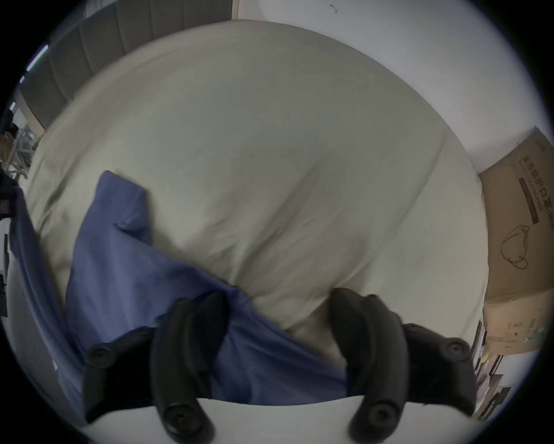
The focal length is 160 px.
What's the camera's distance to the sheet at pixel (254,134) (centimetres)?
11.0 centimetres.

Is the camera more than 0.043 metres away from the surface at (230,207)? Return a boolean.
True

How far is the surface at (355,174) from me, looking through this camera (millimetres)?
111 millimetres.

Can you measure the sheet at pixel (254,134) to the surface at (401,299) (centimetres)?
16.4 centimetres.

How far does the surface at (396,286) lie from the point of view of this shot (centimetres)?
9.1 centimetres.

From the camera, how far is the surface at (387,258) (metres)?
0.096 metres.

